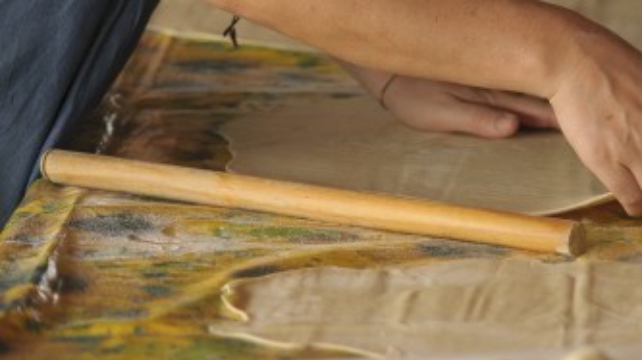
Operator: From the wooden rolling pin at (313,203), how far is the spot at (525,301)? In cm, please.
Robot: Just about 20cm.
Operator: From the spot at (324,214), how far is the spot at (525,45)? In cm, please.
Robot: Just about 18cm.
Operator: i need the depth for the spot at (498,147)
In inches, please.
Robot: Close to 79in.
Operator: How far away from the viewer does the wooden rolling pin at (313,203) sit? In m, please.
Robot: It's 1.81m away.
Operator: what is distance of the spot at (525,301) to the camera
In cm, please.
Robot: That's 168cm.
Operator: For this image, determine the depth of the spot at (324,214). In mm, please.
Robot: Roughly 1806mm.
